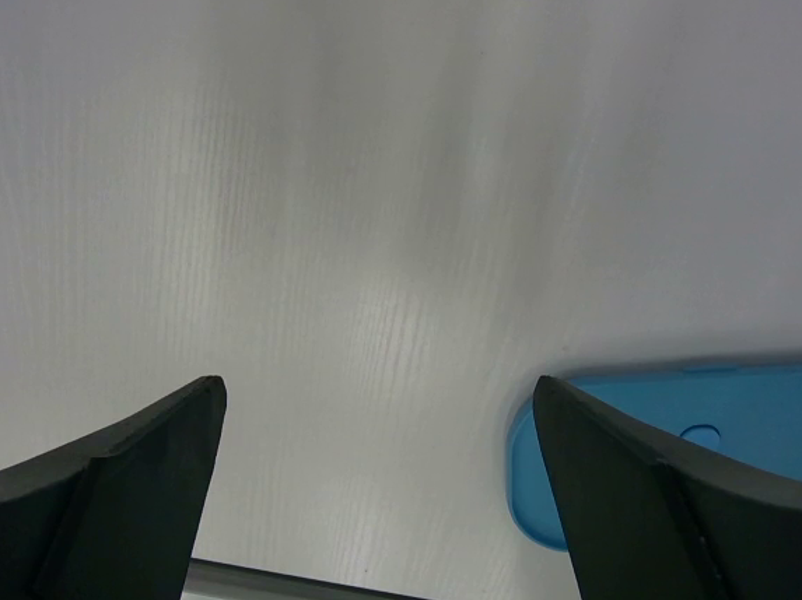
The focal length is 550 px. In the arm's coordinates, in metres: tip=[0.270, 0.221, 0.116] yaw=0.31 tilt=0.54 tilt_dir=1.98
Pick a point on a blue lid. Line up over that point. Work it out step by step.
Blue lid: pixel (759, 416)
Spot straight below the gripper: (393, 284)
Gap right in the picture ≈ 0.175 m
Gap up in the picture ≈ -0.063 m
Picture right, in the arm's axes = (cos(yaw), sin(yaw)) = (cos(0.31), sin(0.31)) = (0.952, 0.305)
Picture up, in the arm's axes = (-sin(yaw), cos(yaw)) = (-0.305, 0.952)
Move = gap right · picture right + gap up · picture up = 0.175 · (0.952, 0.305) + (-0.063) · (-0.305, 0.952) = (0.186, -0.007) m
New position = tip + move = (0.270, 0.221) + (0.186, -0.007) = (0.456, 0.214) m
Distance to move = √(0.186² + (-0.007)²) = 0.186 m
Lined up before moving (within 0.02 m)? 0.186 ≥ 0.02, so no
